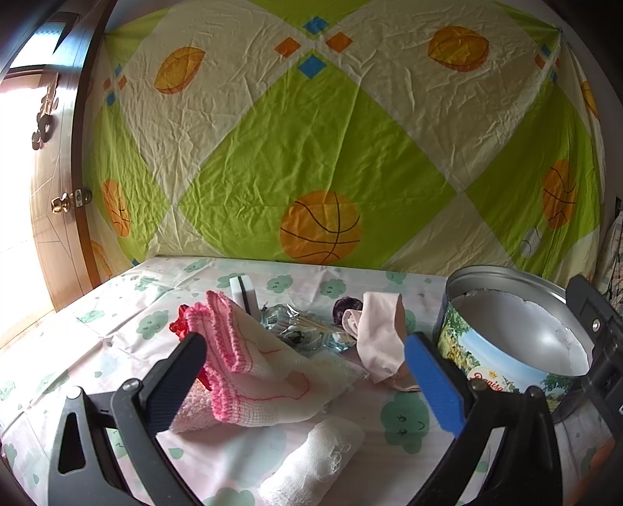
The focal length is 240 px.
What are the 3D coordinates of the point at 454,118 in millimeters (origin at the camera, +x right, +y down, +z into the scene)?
(251, -246, 282)

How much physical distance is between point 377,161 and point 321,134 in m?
0.099

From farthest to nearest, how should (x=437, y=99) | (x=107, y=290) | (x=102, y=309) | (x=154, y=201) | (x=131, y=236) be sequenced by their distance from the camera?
(x=131, y=236), (x=154, y=201), (x=107, y=290), (x=102, y=309), (x=437, y=99)

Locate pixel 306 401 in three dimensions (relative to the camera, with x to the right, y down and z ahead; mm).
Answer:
(1, 102, 160)

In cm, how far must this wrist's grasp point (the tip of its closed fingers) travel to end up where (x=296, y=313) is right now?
12.7

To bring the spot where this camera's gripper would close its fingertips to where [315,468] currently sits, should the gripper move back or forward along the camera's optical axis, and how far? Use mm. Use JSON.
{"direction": "back", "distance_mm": 25}

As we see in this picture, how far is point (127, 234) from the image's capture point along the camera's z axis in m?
0.521

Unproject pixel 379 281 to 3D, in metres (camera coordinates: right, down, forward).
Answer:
(0.135, 0.028, 0.411)

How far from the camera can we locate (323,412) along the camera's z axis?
175mm

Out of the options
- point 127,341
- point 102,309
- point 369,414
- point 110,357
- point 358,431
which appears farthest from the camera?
point 102,309

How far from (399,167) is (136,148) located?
0.570m

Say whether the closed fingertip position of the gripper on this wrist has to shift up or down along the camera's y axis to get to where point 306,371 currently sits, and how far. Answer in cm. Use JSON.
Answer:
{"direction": "down", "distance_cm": 4.8}

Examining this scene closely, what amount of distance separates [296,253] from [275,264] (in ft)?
0.172

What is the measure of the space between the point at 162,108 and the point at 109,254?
20.84 inches

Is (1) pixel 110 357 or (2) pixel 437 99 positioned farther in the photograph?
(2) pixel 437 99

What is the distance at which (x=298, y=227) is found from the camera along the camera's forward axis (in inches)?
16.53

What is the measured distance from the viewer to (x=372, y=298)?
248 millimetres

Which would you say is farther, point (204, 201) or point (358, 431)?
point (204, 201)

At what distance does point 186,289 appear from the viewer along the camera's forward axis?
15.13 inches

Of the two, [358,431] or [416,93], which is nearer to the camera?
[358,431]

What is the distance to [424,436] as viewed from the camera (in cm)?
13.9

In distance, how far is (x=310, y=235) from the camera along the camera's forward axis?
1.390ft

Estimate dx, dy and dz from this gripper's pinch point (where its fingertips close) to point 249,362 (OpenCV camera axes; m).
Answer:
(-0.034, 0.025, 0.006)

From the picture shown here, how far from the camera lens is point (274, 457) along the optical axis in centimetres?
13.3

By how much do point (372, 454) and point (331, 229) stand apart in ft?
1.137

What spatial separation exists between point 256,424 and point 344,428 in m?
0.062

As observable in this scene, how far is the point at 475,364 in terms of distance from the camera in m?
0.156
